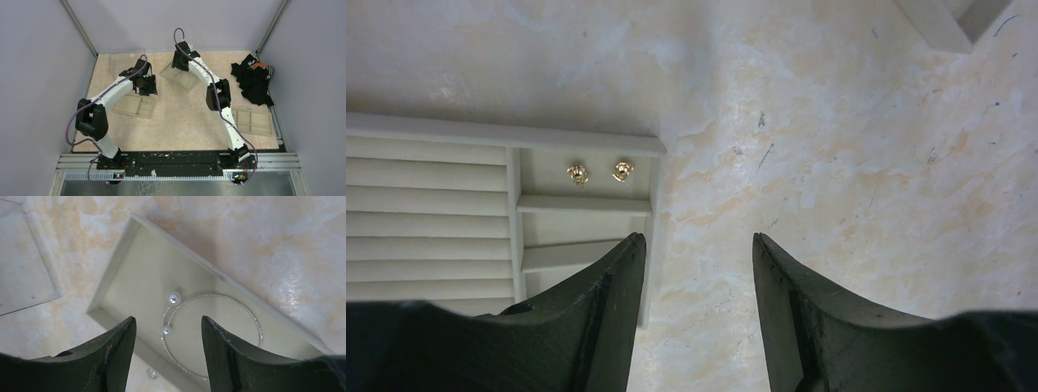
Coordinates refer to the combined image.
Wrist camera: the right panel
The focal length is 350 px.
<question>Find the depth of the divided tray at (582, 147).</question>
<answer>That's 18.9 cm.</answer>
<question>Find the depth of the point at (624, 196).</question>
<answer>That's 22.9 cm.</answer>
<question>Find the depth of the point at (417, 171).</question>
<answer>That's 19.5 cm.</answer>
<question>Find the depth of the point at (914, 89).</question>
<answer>That's 25.1 cm.</answer>
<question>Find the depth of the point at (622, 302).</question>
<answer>That's 10.4 cm.</answer>
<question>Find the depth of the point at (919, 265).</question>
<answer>That's 33.2 cm.</answer>
